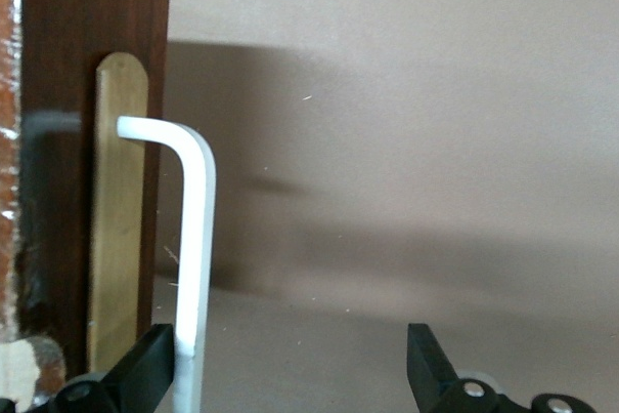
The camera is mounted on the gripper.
What three-part shift, in the hand's frame, reaches the white U-shaped handle?
(1) right 0.03 metres / down 0.08 metres / back 0.02 metres
(2) left 0.03 metres / up 0.08 metres / back 0.02 metres
(3) right 0.03 metres / up 0.08 metres / back 0.02 metres
(4) left 0.03 metres / down 0.08 metres / back 0.02 metres
2
